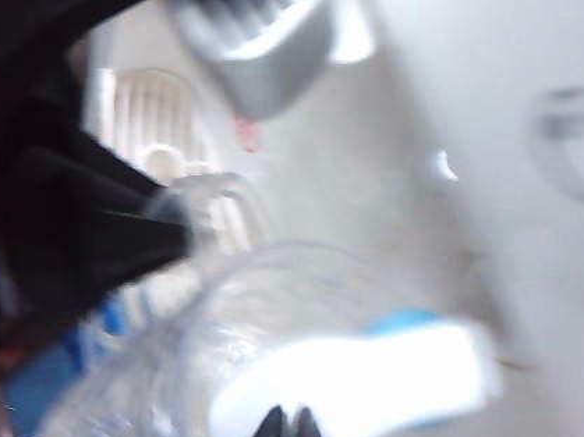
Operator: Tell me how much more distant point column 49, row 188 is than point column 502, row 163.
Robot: Around 3.9 centimeters, I think.
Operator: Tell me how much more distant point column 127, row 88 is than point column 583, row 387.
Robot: Around 23.7 centimeters, I think.
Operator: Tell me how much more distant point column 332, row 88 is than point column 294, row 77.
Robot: Around 11.9 centimeters, I think.
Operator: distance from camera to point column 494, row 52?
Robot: I'd estimate 8.8 centimeters.
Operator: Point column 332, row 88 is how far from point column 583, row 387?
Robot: Looks like 13.7 centimeters.
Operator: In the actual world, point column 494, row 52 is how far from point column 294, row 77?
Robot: Just about 2.9 centimeters.
